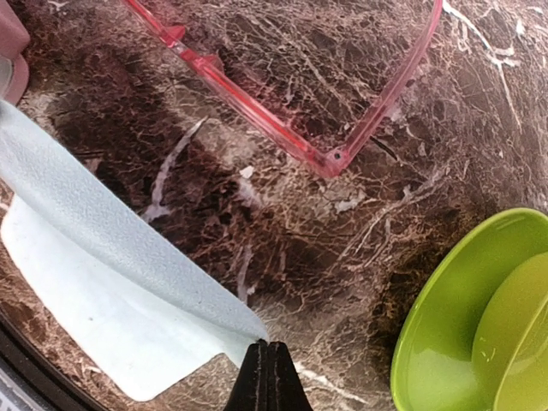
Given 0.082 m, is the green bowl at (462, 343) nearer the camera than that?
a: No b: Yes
a
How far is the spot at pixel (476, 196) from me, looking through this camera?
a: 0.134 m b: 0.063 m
a
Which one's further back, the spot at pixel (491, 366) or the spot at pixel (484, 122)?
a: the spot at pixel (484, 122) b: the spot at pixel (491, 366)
a
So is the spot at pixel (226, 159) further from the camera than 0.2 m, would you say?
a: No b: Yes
a
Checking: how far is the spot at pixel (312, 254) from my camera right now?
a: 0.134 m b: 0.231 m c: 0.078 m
a
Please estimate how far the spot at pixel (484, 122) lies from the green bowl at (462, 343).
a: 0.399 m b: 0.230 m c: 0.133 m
c
